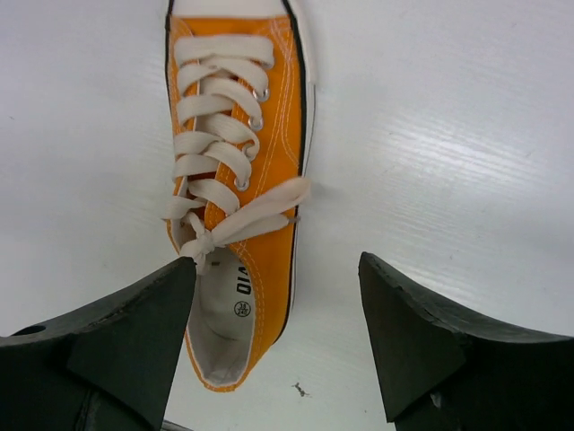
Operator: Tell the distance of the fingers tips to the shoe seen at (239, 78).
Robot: approx. 98 millimeters
